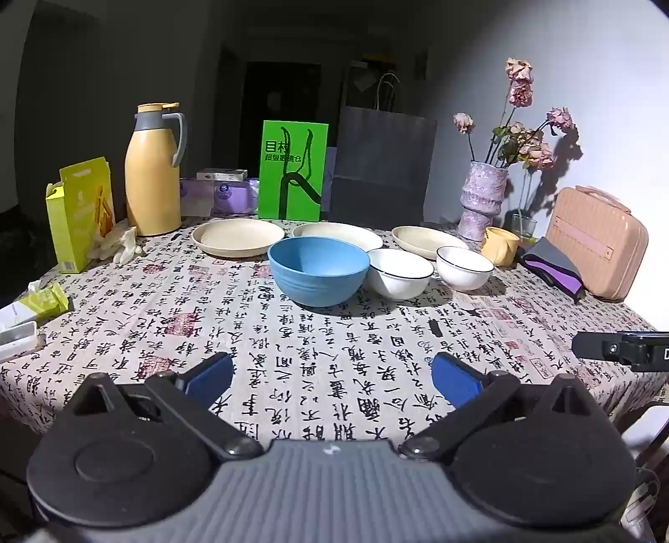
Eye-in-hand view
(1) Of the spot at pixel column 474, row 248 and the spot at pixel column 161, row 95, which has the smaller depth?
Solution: the spot at pixel column 474, row 248
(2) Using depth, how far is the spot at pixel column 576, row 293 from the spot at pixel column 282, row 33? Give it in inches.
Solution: 186.0 inches
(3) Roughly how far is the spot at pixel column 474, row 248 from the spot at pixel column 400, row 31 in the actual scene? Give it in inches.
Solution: 128.1 inches
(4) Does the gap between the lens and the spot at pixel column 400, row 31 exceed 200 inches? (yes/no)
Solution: no
